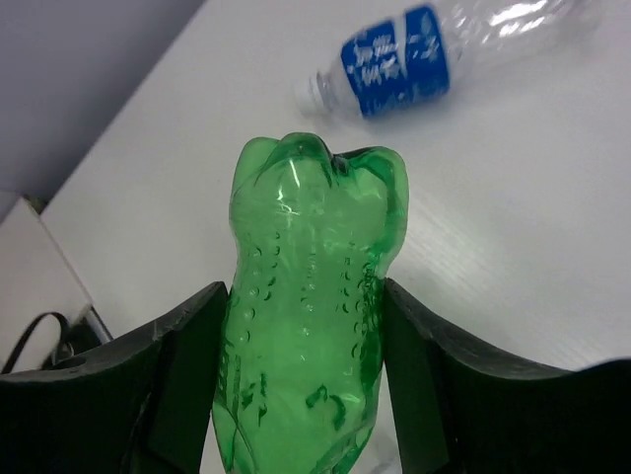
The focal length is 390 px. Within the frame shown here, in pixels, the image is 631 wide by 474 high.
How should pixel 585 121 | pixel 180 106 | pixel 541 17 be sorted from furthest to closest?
pixel 180 106 → pixel 541 17 → pixel 585 121

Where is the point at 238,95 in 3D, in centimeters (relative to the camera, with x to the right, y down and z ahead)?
(-7.6, -13.9, 37.3)

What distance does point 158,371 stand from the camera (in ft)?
0.277

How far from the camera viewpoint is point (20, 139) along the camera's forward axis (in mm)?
414

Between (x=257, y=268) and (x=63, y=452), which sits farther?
(x=257, y=268)

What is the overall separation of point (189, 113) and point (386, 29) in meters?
0.216

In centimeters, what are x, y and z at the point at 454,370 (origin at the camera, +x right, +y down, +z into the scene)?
(2.5, 2.3, 7.0)

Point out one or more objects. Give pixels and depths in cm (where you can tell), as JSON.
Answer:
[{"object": "white table", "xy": [197, 168], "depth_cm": 37.2}, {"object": "green bottle", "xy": [311, 317], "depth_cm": 10.8}, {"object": "blue-labelled clear bottle", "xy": [399, 60]}]

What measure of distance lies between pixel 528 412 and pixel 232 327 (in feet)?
0.269

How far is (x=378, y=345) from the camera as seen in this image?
11.7 centimetres

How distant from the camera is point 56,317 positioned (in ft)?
1.286

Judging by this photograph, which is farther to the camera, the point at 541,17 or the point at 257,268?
the point at 541,17

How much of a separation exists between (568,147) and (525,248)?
0.250 ft

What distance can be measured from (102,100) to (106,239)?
0.563ft

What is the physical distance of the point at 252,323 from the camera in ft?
0.356

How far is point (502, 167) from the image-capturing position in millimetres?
279

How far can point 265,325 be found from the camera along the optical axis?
0.107 m

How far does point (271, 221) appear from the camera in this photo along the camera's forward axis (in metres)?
0.112
